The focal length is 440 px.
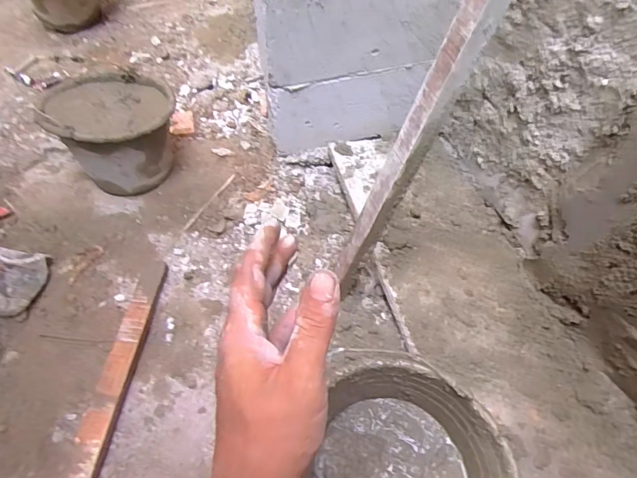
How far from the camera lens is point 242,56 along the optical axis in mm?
1331

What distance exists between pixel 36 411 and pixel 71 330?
16.0 cm

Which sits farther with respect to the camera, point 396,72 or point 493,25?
point 396,72

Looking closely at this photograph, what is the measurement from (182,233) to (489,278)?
679 mm

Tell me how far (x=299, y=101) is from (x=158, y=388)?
2.152 feet

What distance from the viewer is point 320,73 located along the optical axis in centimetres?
94.8

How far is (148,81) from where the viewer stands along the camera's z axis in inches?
37.91

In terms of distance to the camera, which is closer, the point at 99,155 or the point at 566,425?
the point at 566,425

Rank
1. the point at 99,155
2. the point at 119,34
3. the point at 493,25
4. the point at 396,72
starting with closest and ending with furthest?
the point at 493,25, the point at 99,155, the point at 396,72, the point at 119,34

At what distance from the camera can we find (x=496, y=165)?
0.95 metres

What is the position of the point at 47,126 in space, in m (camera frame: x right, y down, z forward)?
(-0.530, -0.220, 0.861)

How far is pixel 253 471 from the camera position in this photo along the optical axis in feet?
0.71

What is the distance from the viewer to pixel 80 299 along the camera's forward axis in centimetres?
92.1

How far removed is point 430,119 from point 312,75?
411mm

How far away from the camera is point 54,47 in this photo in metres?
1.28

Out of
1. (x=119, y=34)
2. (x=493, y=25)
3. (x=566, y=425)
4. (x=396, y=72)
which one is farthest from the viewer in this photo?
(x=119, y=34)

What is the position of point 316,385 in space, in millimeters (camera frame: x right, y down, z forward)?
(-1, 75, 227)

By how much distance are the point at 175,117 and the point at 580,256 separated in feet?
3.28

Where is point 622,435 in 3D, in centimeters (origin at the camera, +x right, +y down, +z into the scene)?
(50.2, 32.5, 72.9)

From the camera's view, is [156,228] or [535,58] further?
[156,228]

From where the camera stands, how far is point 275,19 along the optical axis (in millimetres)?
819

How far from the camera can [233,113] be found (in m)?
1.21

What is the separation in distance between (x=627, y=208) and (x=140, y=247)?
0.92m
